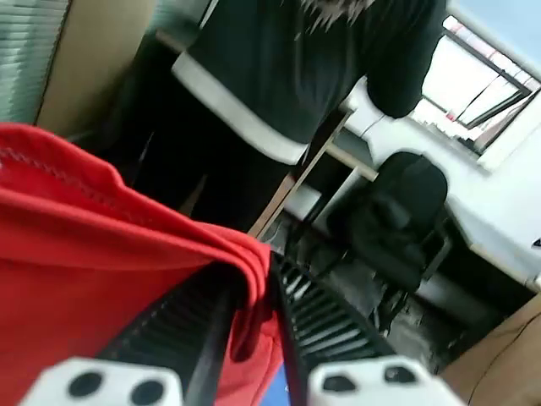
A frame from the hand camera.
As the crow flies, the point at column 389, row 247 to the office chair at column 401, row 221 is 0.16 m.
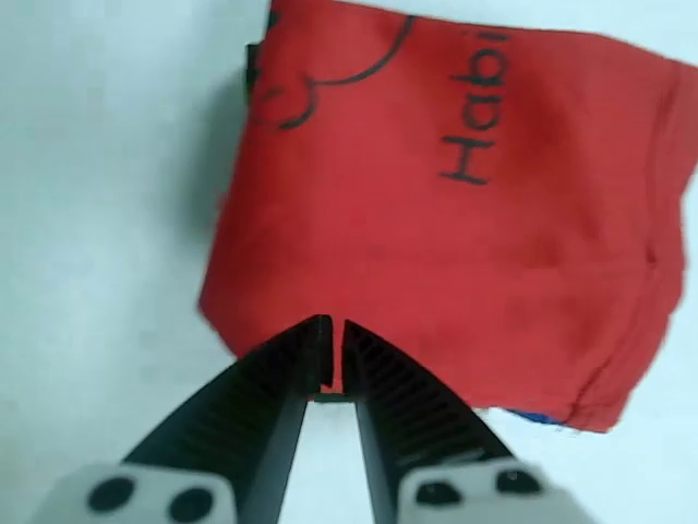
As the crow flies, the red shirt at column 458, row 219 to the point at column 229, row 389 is 0.12 m.
